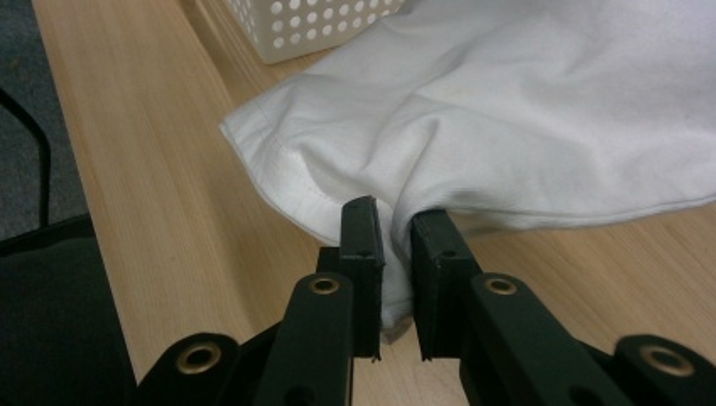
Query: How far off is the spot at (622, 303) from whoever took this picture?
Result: 239 mm.
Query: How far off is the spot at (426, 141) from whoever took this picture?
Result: 109 mm.
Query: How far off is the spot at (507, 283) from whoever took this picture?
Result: 70 mm.
